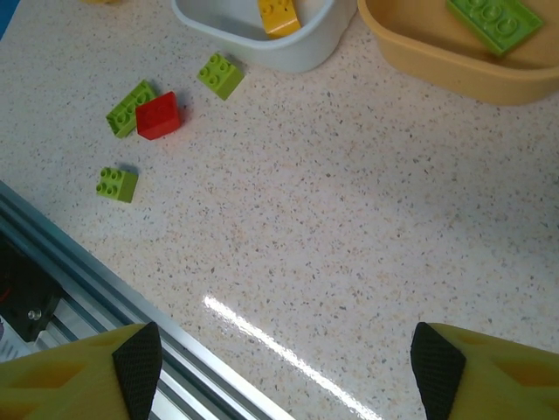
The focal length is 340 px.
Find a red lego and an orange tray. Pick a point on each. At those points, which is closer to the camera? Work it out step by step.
Red lego: at (158, 118), depth: about 34.3 cm
Orange tray: at (422, 52), depth: about 21.8 cm
Comparison: 21.8 < 34.3
Answer: orange tray
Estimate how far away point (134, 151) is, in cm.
37.7
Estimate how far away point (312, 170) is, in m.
0.300
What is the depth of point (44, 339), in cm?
38.2
